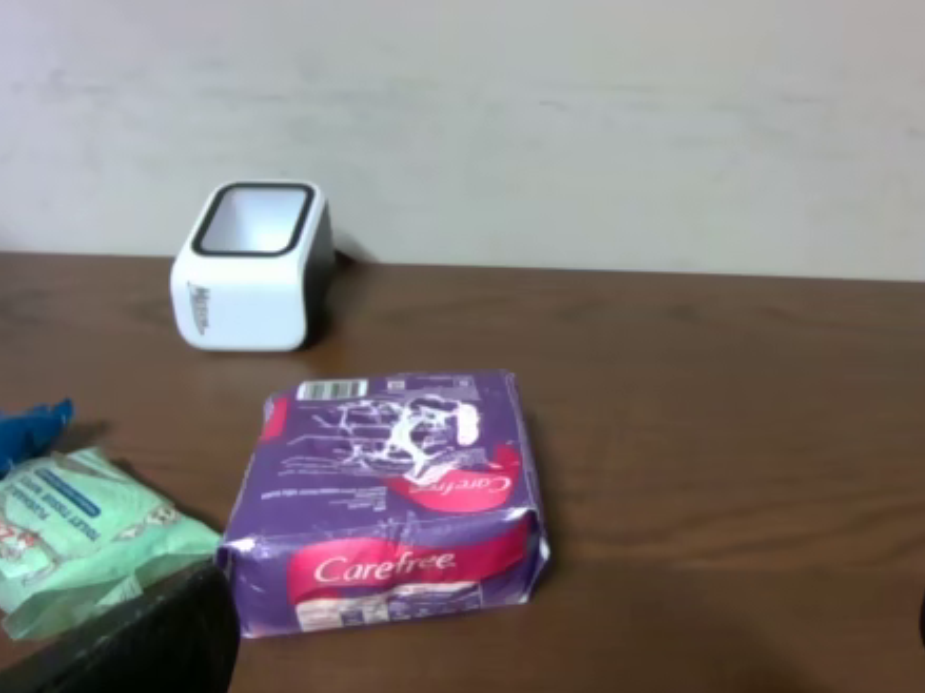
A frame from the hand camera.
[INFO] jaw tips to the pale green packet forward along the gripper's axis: 15.7 centimeters.
